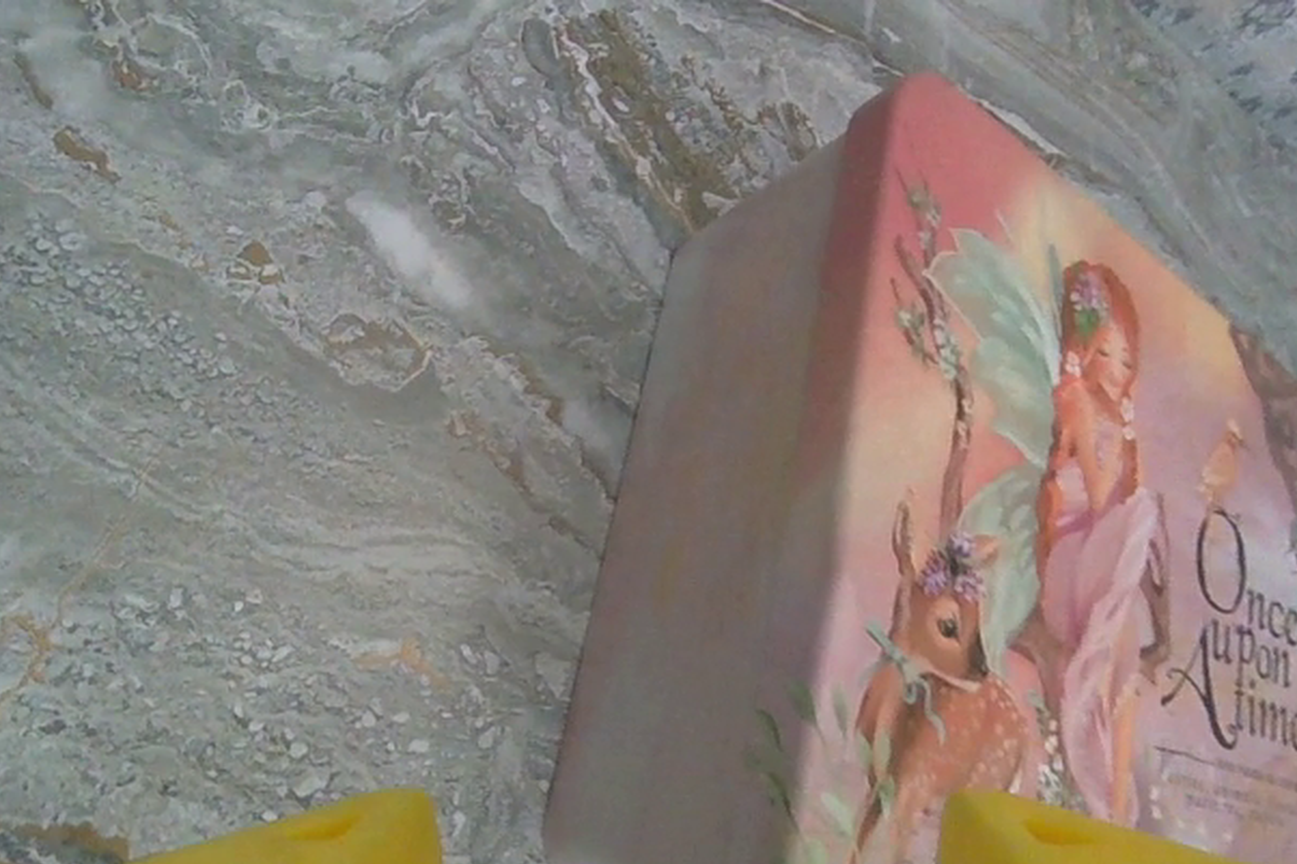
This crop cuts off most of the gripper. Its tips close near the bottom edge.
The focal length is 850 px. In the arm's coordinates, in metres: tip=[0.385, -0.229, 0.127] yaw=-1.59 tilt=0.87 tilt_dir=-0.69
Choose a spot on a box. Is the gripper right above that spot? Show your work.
Box: pixel (979, 516)
Where the gripper would land: (375, 753)
Offset right in the image: about 0.086 m
Offset up in the image: about 0.047 m
Image right, in the arm's axes = (cos(yaw), sin(yaw)) = (cos(-1.59), sin(-1.59)) = (-0.019, -1.000)
Image up, in the arm's axes = (-sin(yaw), cos(yaw)) = (1.000, -0.019)
Move = offset right * image right + offset up * image up = 0.086 * (-0.019, -1.000) + 0.047 * (1.000, -0.019) = (0.045, -0.087) m
Target = tip + move = (0.385, -0.229) + (0.045, -0.087) = (0.430, -0.316) m
Distance to move = sqrt(0.045^2 + (-0.087)^2) = 0.098 m
Lined up (within 0.02 m)? 0.098 >= 0.02, so no
